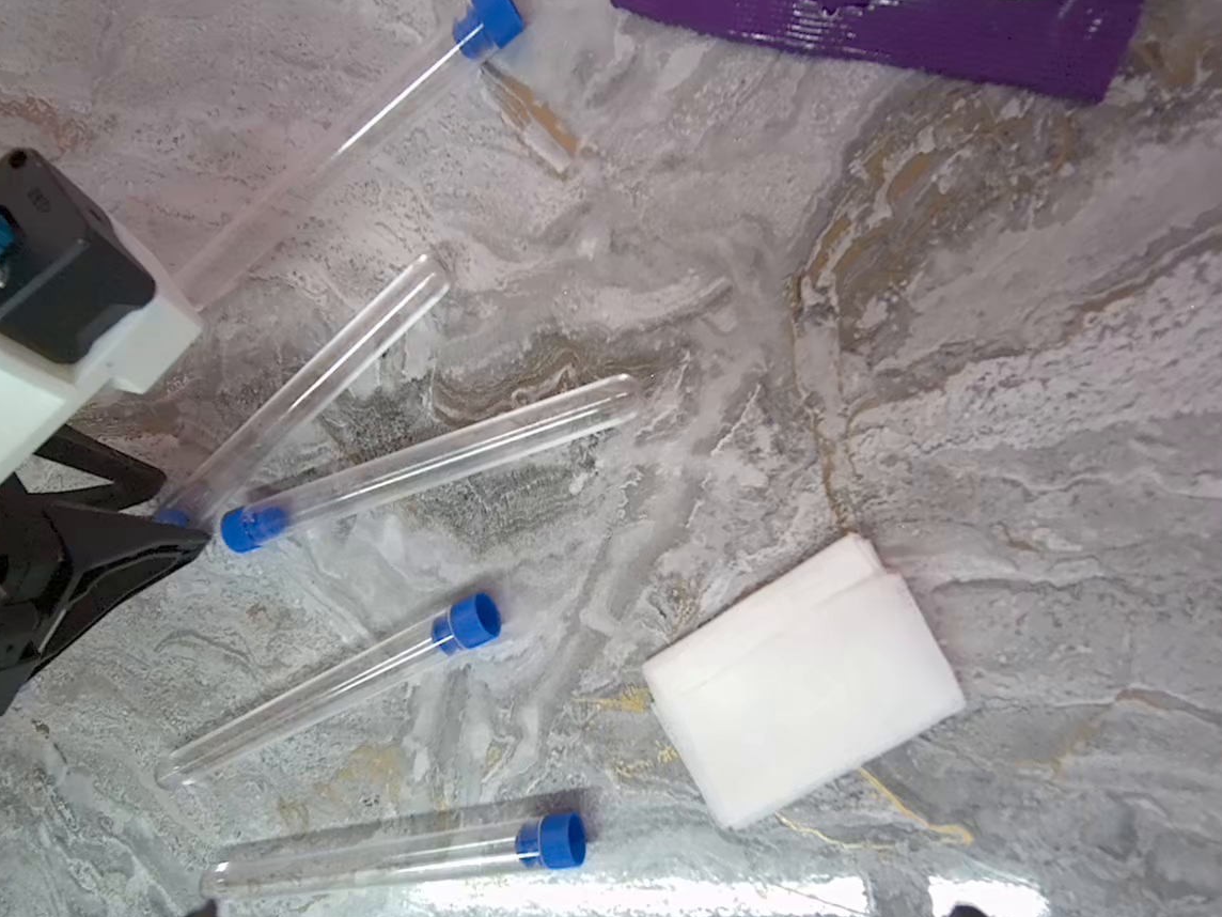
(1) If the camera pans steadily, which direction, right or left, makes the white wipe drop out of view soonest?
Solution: left
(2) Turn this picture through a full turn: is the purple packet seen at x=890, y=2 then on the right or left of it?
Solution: right
